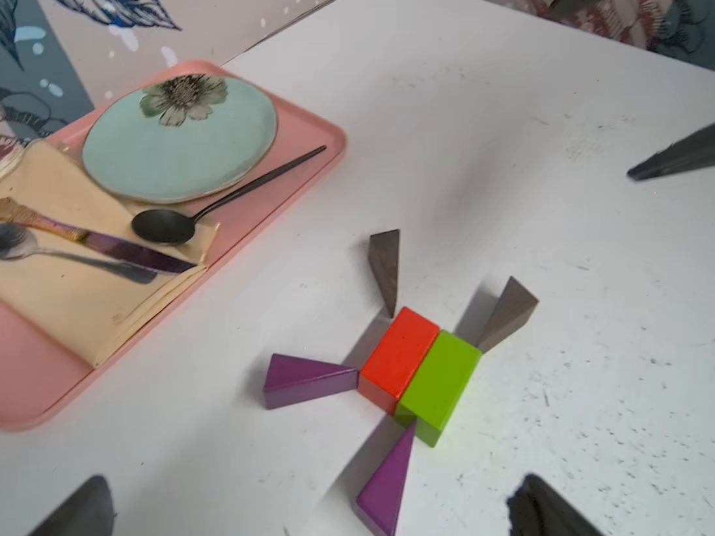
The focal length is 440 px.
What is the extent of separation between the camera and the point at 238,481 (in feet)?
0.90

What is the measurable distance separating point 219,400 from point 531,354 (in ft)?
0.74

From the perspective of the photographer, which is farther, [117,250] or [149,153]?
[149,153]

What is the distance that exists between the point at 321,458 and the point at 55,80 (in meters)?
0.45

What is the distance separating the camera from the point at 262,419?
0.977ft

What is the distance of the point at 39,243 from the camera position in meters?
0.36

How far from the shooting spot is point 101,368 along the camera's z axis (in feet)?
1.00

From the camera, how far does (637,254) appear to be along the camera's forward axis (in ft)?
1.31

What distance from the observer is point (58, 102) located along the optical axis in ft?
1.45

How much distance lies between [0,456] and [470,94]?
21.48 inches

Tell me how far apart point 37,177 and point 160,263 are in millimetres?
171

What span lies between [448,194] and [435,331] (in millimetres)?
164

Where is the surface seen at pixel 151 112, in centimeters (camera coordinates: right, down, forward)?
(-23.4, -16.5, 46.7)

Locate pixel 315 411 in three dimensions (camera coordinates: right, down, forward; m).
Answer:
(-0.031, 0.091, 0.303)

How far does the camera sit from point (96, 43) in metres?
0.45

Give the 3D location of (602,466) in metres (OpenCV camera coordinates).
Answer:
(0.150, 0.115, 0.298)

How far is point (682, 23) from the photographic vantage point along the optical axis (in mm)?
616

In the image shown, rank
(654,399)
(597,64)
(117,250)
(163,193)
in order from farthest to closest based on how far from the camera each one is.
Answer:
(597,64), (163,193), (117,250), (654,399)

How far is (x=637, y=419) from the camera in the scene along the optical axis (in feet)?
1.04

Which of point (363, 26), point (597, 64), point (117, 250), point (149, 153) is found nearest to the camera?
point (117, 250)

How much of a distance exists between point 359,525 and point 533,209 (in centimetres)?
29.7

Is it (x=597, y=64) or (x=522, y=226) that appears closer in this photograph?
(x=522, y=226)

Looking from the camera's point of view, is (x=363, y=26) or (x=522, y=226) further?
(x=363, y=26)
